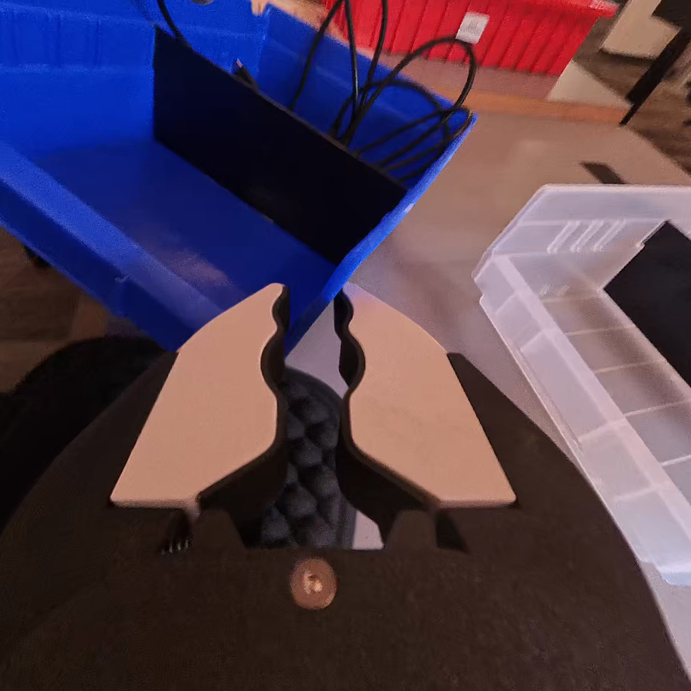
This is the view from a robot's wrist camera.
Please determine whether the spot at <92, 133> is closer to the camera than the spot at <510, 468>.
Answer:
No.
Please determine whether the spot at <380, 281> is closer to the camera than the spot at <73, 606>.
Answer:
No.
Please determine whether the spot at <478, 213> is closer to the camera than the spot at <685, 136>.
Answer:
Yes.
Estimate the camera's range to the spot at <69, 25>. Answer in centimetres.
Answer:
Approximately 17.9 centimetres.
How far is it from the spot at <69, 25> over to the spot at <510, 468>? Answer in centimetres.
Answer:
Approximately 28.3 centimetres.
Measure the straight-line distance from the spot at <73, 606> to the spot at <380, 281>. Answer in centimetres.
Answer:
Approximately 28.8 centimetres.
